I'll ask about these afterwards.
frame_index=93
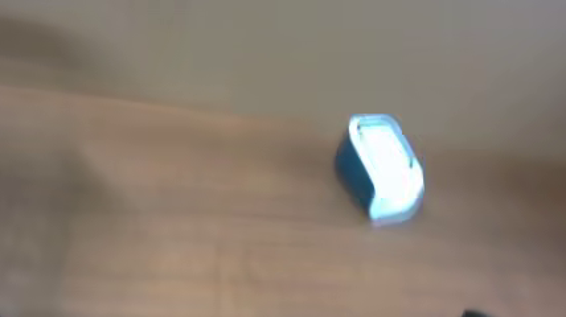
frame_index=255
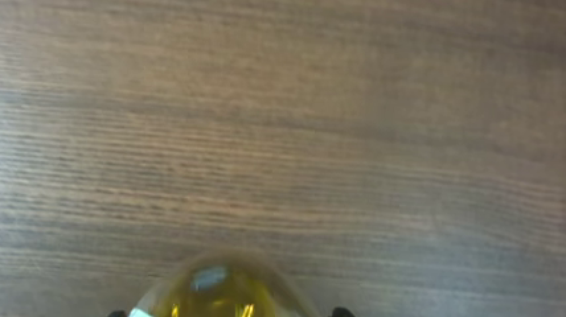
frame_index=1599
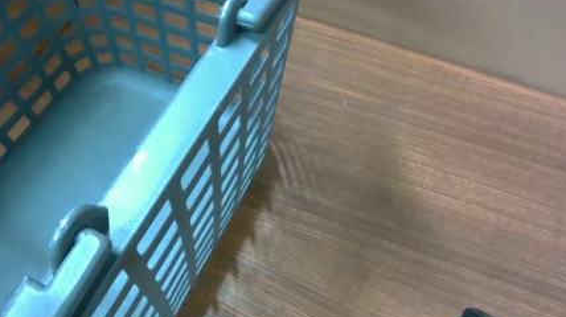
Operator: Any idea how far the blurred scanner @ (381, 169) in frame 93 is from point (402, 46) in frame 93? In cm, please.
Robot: The distance is about 21.4 cm.
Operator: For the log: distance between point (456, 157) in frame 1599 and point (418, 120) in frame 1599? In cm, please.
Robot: roughly 5.7 cm
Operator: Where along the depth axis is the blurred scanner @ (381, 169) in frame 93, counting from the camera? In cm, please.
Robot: It's 58.8 cm away.
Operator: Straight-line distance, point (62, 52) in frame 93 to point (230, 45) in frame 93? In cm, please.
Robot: Somewhere around 24.7 cm.
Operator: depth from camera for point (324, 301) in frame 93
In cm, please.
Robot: 47.9 cm from the camera.
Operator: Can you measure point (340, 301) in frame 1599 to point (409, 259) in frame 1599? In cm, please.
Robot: About 7.7 cm apart.
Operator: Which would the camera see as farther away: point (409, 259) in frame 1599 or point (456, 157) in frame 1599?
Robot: It would be point (456, 157) in frame 1599.
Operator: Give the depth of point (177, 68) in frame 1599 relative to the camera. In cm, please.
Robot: About 44.7 cm from the camera.
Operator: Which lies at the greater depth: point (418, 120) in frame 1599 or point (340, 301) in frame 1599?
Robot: Point (418, 120) in frame 1599 is farther.
